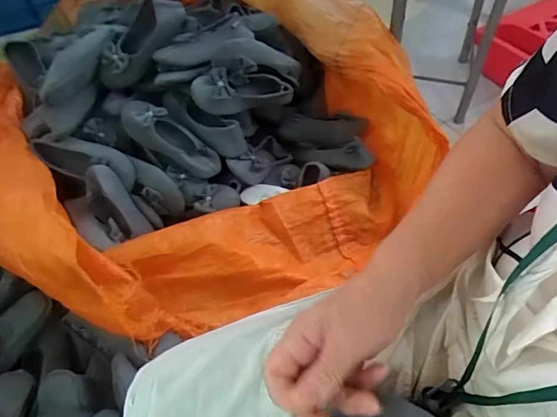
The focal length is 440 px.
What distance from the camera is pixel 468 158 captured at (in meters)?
0.369

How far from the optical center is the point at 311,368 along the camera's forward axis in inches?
12.35

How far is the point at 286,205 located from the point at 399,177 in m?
0.353

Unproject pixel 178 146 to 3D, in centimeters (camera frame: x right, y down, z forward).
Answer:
(-22.1, -13.8, 98.1)

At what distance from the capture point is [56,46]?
1.388 meters

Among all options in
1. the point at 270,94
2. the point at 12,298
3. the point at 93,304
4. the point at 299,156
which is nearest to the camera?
the point at 93,304

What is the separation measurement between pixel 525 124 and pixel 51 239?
0.662m

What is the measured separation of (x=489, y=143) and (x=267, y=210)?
59.3 cm

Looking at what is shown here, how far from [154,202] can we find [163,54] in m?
0.353

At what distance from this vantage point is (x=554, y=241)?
222mm

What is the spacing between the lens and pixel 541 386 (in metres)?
0.249

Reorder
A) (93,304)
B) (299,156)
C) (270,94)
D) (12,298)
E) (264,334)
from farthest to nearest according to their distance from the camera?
(299,156)
(270,94)
(12,298)
(93,304)
(264,334)

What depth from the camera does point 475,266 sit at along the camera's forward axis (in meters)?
0.395

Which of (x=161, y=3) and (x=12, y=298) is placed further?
(x=161, y=3)

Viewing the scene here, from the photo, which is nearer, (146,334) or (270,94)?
(146,334)

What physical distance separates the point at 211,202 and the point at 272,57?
1.238ft

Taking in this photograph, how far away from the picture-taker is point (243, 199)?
1011mm

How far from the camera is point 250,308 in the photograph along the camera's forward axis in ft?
2.807

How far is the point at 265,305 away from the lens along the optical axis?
0.852 m

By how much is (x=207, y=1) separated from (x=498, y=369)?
141.0 centimetres

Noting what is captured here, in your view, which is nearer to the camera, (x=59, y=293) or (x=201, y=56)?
(x=59, y=293)

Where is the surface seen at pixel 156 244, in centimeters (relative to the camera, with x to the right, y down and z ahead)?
(-22.7, 6.8, 82.6)

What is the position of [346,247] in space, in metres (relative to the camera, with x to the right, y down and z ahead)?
(0.149, 0.086, 0.951)
